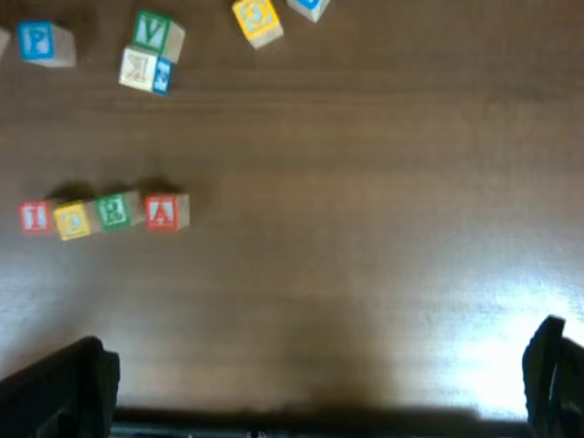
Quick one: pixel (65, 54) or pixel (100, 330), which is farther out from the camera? Pixel (100, 330).
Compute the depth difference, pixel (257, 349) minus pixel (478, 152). 5.8 cm.
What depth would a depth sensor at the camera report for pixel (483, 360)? 38.0 cm.
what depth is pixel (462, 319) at 37.6 cm.
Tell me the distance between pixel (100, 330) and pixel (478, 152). 42.1 cm.
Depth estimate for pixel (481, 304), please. 37.1 cm.
